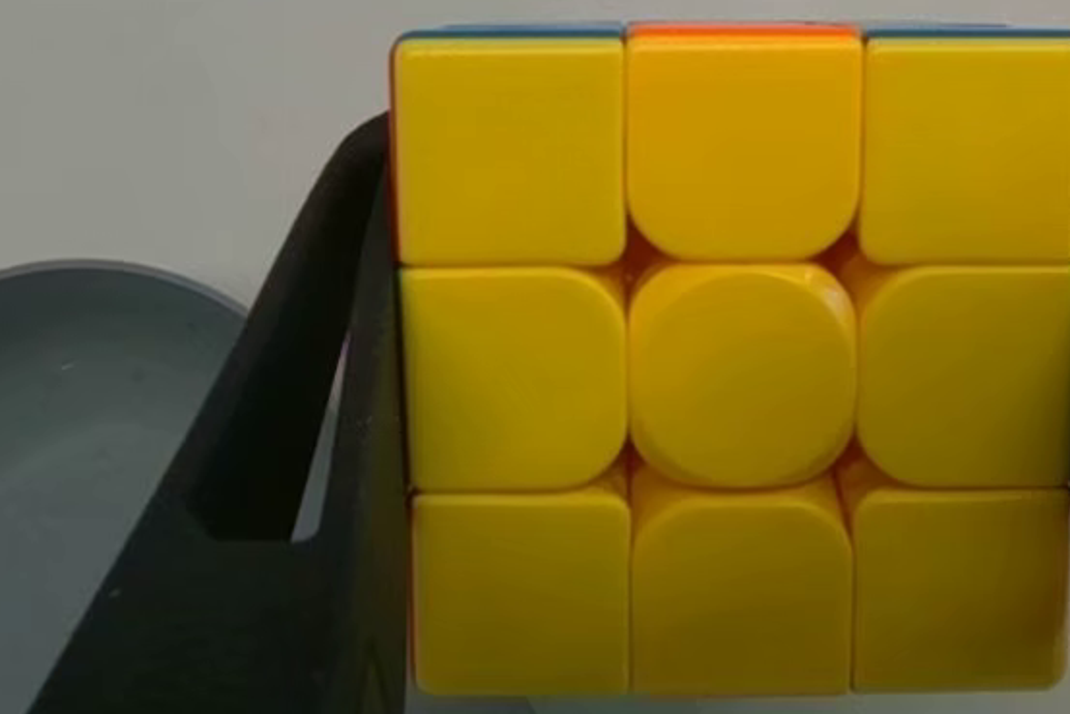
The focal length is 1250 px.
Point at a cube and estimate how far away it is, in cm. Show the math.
Position in the image: (743, 554)
Edge pixels: (631, 582), (852, 582)
Span in the image = 852 - 631 = 221 px
True span: about 2.0 cm
Depth = focal length * true span / span in the image = 1250 * 2.0 / 221 = 11.3 cm
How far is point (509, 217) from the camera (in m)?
0.110
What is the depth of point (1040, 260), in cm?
11.0
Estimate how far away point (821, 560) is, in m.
0.114
